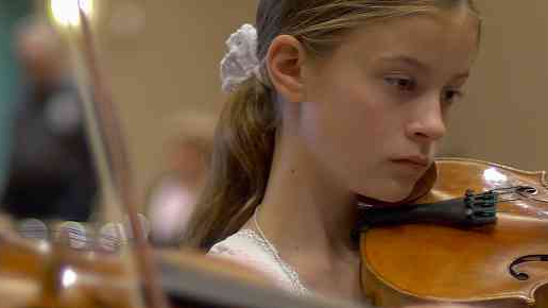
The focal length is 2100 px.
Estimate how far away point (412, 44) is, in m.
2.10
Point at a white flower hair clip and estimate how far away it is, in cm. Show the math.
Location: (240, 58)
Opposite edges: (227, 92), (250, 24)
Apparent size = √((250 − 227)² + (92 − 24)²) = 72 px
Real size ≈ 7.7 cm
Distance = focal length × real size ÷ apparent size = 2100 × 7.7 ÷ 72 = 224.6 cm
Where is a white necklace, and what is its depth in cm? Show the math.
Location: (273, 253)
Opposite edges: (250, 219), (303, 291)
Apparent size = √((303 − 250)² + (291 − 219)²) = 89 px
Real size ≈ 9.3 cm
Distance = focal length × real size ÷ apparent size = 2100 × 9.3 ÷ 89 = 219.4 cm
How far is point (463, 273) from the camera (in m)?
2.15
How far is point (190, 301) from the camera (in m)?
1.64
